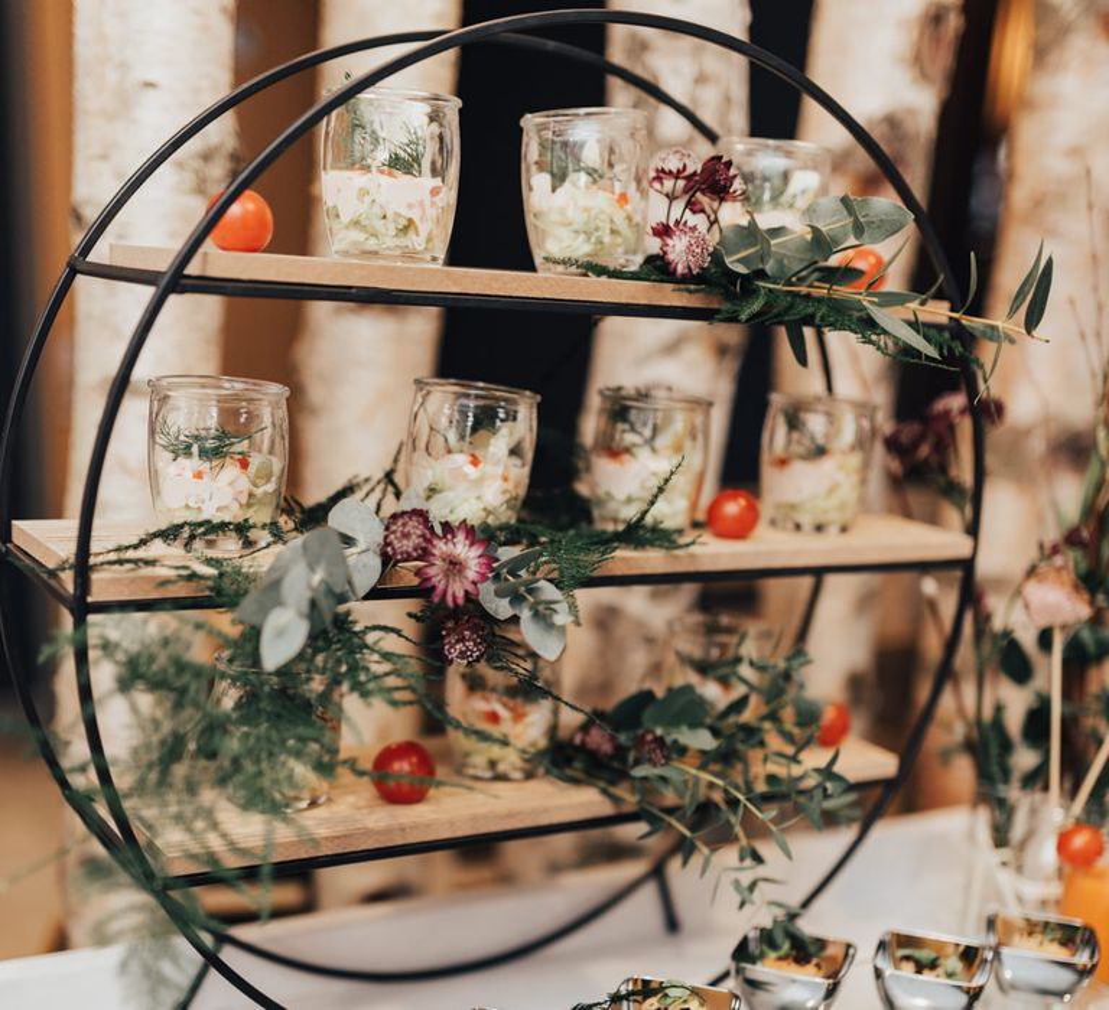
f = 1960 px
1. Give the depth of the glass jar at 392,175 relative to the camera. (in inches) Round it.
35 inches from the camera.
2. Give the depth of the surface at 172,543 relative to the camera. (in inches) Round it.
35 inches from the camera.
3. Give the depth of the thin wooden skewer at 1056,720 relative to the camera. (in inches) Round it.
43 inches from the camera.
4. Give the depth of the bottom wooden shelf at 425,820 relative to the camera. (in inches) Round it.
37 inches from the camera.
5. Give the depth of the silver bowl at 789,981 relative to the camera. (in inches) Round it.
38 inches from the camera.
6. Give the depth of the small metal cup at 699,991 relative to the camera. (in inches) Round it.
37 inches from the camera.
